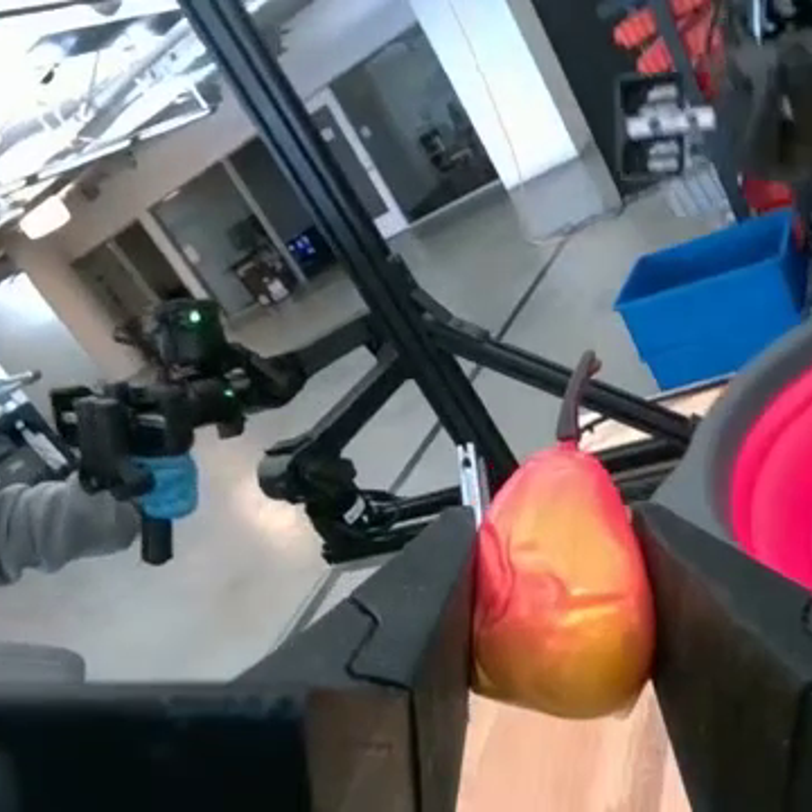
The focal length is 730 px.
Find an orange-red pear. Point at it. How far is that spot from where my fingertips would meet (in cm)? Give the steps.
Where the fingertips would meet: pixel (549, 534), depth ≈ 10.9 cm
Orange-red pear: pixel (560, 574), depth ≈ 8.6 cm
Forward = object depth − fingertip depth = 8.6 − 10.9 = -2.3 cm
Right of the fingertips ≈ -0.1 cm
Down from the fingertips ≈ 0.1 cm
Straight-line distance = √(forward² + right² + down²) = √((-2.3)² + (-0.1)² + 0.1²) = 2.3 cm
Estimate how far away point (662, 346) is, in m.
2.22
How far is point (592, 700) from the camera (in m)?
0.09
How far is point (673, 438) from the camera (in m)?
0.61
